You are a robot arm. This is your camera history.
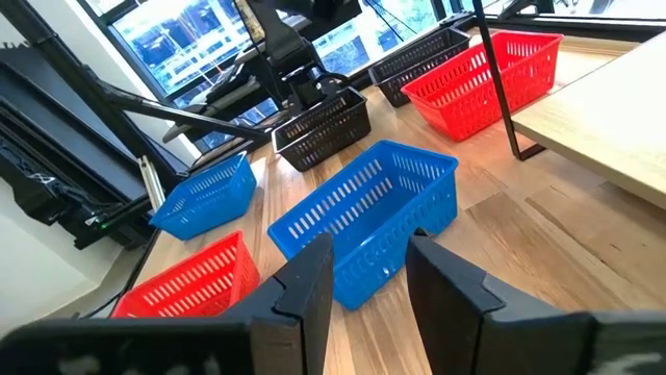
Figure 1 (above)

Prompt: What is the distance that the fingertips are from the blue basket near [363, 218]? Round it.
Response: 10 in

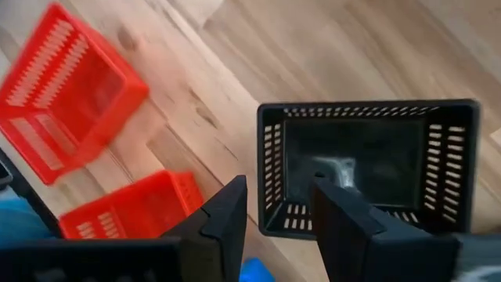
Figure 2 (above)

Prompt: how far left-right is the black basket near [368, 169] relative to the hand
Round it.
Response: right by 4 in

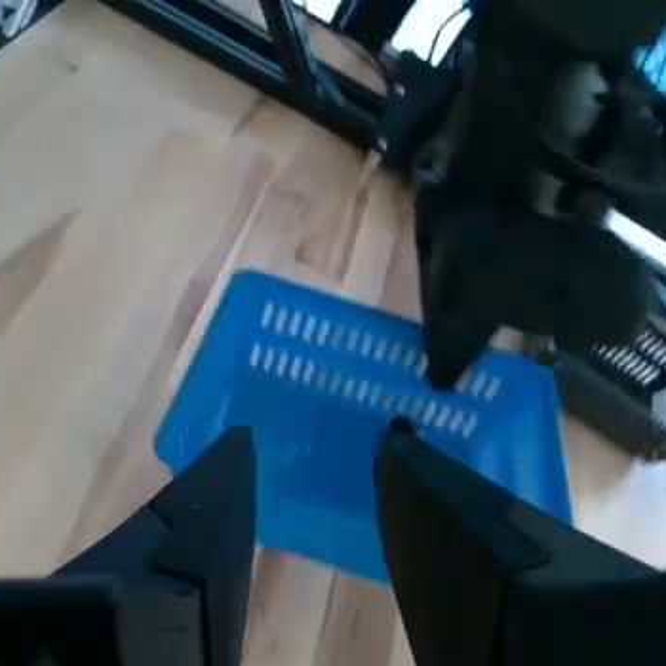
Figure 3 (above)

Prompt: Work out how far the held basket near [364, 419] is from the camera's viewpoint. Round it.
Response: 11 in

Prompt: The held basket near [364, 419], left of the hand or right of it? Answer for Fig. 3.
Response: right

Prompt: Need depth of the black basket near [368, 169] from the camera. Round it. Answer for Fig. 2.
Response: 10 in

